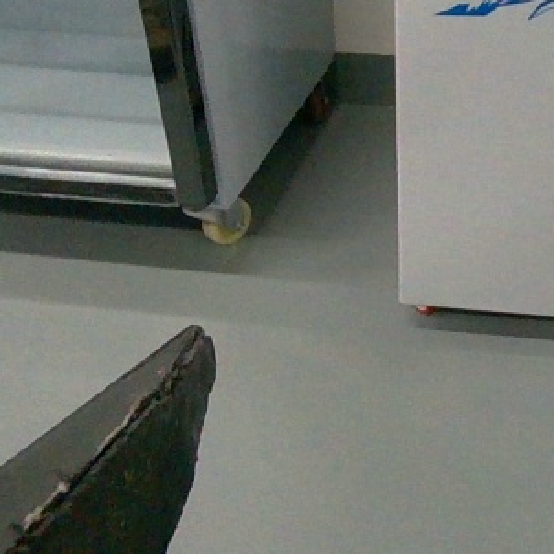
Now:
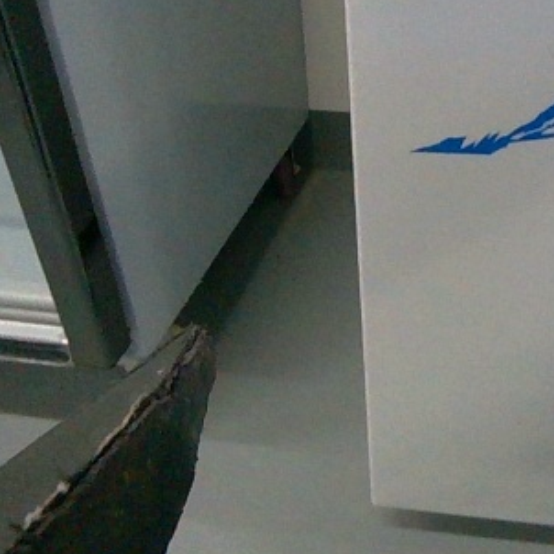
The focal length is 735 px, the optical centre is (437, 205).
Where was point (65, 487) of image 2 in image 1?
on the gripper
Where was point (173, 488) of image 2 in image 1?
on the gripper
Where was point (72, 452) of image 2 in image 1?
on the gripper
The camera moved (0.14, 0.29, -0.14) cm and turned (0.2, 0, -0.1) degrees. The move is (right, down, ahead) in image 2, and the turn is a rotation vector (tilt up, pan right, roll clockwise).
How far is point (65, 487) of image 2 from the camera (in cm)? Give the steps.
In image 1: it moves with the camera, so can't triangulate
Depth by eye ≈ 6.8 cm
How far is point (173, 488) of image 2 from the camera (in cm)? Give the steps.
In image 1: it moves with the camera, so can't triangulate
Depth by eye ≈ 8.8 cm
